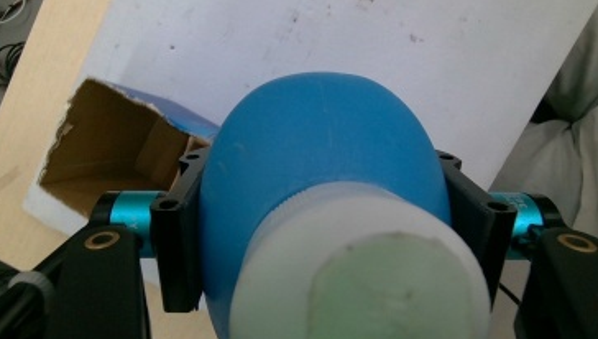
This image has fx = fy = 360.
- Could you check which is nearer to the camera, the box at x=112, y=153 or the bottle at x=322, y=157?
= bottle
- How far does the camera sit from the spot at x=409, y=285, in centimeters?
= 5.4
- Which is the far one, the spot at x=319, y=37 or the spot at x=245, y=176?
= spot at x=319, y=37
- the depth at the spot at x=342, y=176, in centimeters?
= 7.9
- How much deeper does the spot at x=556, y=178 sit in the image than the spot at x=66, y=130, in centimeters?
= 25.9
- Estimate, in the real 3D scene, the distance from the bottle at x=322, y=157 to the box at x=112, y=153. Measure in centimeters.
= 35.1
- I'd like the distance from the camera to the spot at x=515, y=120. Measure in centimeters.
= 42.0
